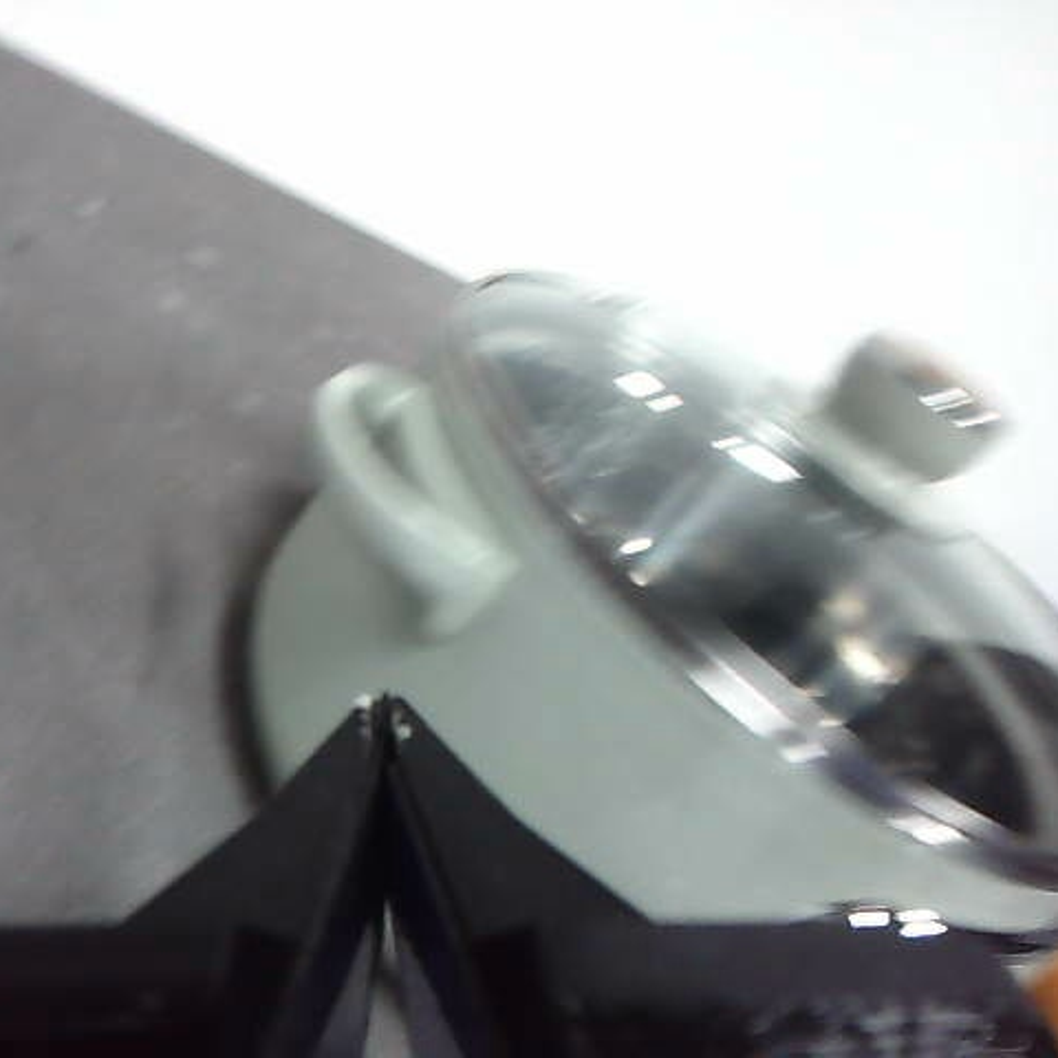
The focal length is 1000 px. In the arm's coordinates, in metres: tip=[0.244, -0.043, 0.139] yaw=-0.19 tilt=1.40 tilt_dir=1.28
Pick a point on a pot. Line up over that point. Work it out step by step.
Pot: pixel (785, 688)
Where the gripper would land: below the picture
Gap right in the picture ≈ 0.094 m
Gap up in the picture ≈ 0.059 m
Picture right, in the arm's axes = (cos(yaw), sin(yaw)) = (cos(-0.19), sin(-0.19)) = (0.982, -0.189)
Picture up, in the arm's axes = (-sin(yaw), cos(yaw)) = (0.189, 0.982)
Move = gap right × picture right + gap up × picture up = 0.094 × (0.982, -0.189) + 0.059 × (0.189, 0.982) = (0.103, 0.040) m
Goal = tip + move = (0.244, -0.043) + (0.103, 0.040) = (0.347, -0.003) m
Length of the move = √(0.103² + 0.040²) = 0.110 m
Lined up before moving (within 0.02 m)? 0.110 ≥ 0.02, so no
